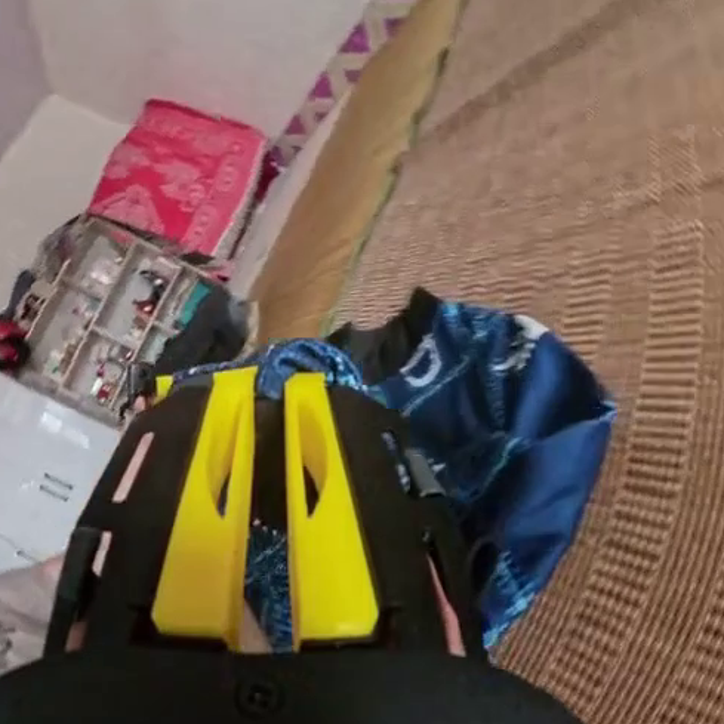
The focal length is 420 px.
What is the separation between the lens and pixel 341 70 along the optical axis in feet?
7.24

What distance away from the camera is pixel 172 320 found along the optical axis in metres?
3.26

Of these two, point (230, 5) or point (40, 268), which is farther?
point (40, 268)

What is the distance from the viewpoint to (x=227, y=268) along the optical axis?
3.12 metres

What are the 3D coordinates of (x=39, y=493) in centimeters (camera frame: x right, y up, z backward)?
(-226.4, -94.9, -230.7)

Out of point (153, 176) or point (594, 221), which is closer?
point (594, 221)

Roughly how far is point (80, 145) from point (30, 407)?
8.299 feet

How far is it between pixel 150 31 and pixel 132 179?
116.2 centimetres

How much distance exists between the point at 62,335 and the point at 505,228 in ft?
11.78

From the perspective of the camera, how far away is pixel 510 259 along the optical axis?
53.3 cm

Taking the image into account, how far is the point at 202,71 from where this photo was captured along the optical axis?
247.3 centimetres

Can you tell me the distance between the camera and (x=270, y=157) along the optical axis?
10.462 feet

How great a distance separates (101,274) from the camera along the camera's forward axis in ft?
9.98

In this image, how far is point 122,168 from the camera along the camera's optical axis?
2.77 m

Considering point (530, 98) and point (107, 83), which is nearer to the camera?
point (530, 98)

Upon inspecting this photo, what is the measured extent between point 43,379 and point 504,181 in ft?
11.47

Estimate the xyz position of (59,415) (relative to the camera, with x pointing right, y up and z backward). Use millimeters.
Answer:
(-2086, -367, -2404)

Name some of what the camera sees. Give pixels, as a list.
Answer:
- sleeve (490, 452)
